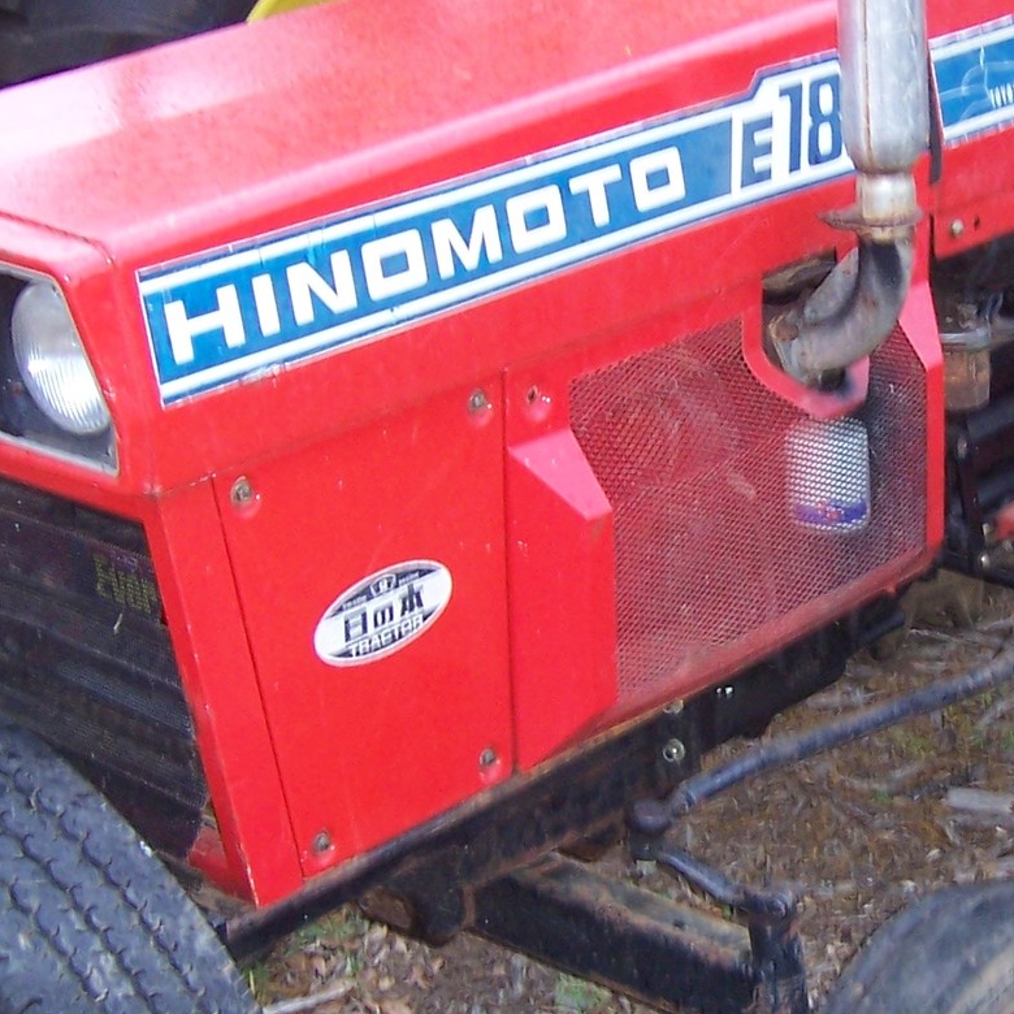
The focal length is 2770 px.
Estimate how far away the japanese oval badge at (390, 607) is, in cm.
216.7
